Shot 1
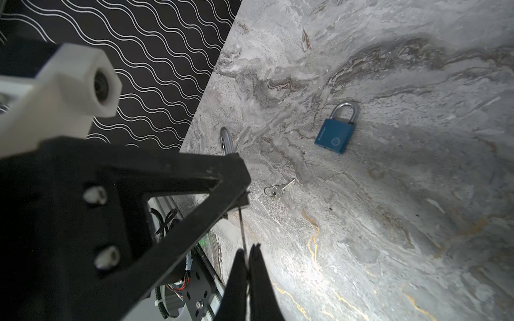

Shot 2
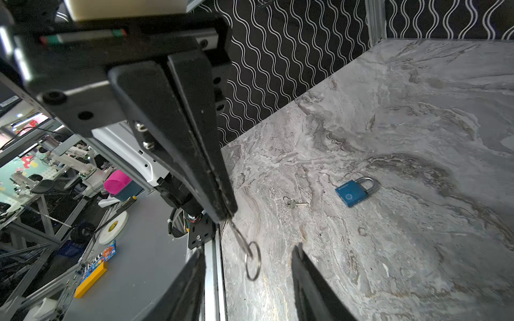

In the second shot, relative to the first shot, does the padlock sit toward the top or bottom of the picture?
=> Bottom
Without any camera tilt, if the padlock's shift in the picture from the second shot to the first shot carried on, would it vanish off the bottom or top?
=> Top
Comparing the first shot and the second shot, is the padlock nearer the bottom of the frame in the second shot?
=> Yes
